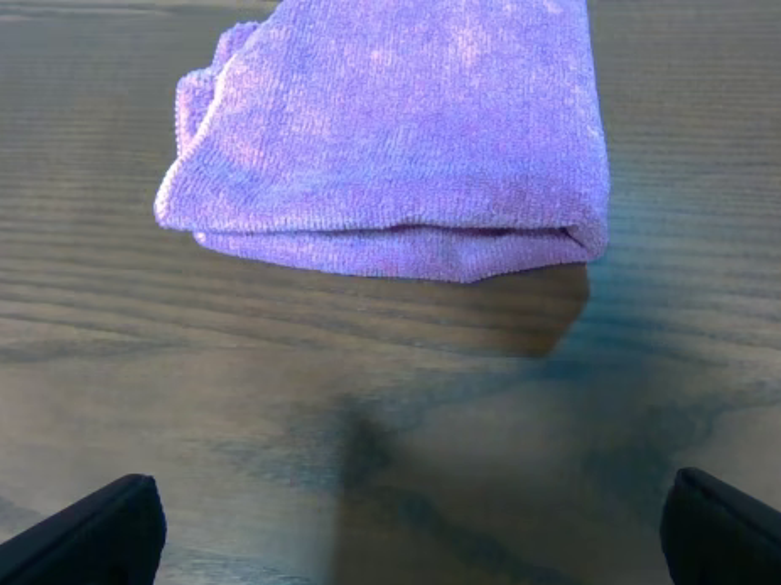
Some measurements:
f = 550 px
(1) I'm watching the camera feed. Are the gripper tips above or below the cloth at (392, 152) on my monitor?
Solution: In the camera image, the gripper tips are below the cloth at (392, 152).
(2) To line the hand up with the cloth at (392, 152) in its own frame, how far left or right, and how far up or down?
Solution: Move 0.3 cm to the left and 3.7 cm up.
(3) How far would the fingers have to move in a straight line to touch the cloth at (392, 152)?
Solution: The gap is 12.1 cm.
